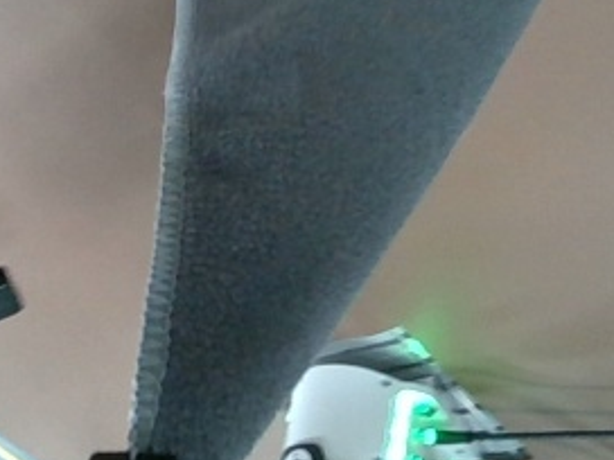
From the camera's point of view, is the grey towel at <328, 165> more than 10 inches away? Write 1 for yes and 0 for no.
0
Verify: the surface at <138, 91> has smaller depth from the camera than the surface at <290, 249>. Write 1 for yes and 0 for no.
0
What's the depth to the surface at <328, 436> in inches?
34.6 inches
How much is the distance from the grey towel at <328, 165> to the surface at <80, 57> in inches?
21.8 inches
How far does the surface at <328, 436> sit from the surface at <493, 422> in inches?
7.0 inches
